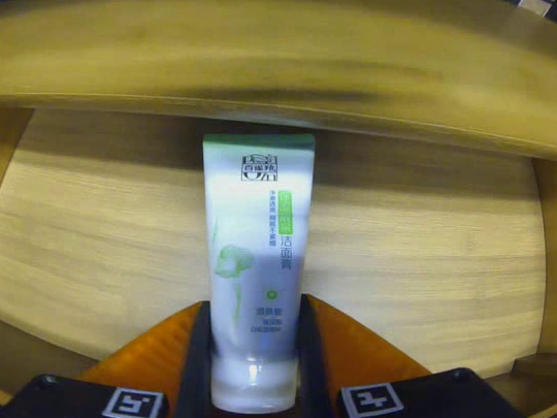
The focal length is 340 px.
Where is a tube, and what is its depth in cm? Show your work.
Pixel: (257, 165)
Opposite edges: (210, 274), (299, 274)
Apparent span = 299 - 210 = 89 px
Physical span ≈ 3.3 cm
Distance from the camera = focal length × physical span / apparent span = 340 × 3.3 / 89 = 12.6 cm
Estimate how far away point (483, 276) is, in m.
0.222
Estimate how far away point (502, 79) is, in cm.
14.7
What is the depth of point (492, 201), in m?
0.249
